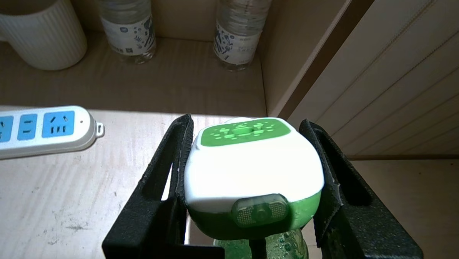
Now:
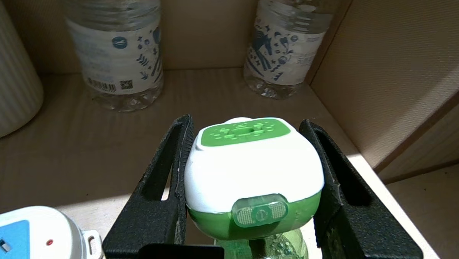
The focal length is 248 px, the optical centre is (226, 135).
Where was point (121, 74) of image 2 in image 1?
[125, 44]
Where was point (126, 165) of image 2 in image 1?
[124, 95]
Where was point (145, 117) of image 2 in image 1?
[141, 69]
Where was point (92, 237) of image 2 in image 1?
[100, 126]
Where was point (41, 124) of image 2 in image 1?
[84, 64]
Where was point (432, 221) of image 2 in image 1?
[411, 200]
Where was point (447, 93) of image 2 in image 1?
[290, 93]
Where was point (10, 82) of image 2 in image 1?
[70, 42]
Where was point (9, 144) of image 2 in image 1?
[69, 73]
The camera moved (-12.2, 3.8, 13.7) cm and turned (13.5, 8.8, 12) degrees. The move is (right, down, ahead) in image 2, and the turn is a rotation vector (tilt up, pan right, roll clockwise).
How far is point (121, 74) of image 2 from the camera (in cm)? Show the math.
Match in image 1: (125, 44)
Lens distortion: small
Corrected for the turn = (125, 44) rotated by (-13.5, -8.8, -12) degrees = (72, 128)
Parallax in y = 128 - 74 = 54 px
Pixels from centre = 128 - 135 = -7 px
Depth = (focal length * move down - pixels from centre * move ahead) / parallax = (248 * 3.8 - (-7) * 13.7) / 54 = (942.4 - (-95.9)) / 54 = 1038.3 / 54 = 19.2 cm
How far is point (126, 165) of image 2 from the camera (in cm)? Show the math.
Match in image 1: (124, 95)
Lens distortion: small
Corrected for the turn = (124, 95) rotated by (-13.5, -8.8, -12) degrees = (76, 181)
Parallax in x = 76 - 126 = -50 px
Pixels from centre = 76 - 226 = -150 px
Depth = (focal length * move right - pixels from centre * move ahead) / parallax = (248 * (-12.2) - (-150) * 13.7) / (-50) = (-3025.6 - (-2055)) / (-50) = -970.6 / (-50) = 19.4 cm
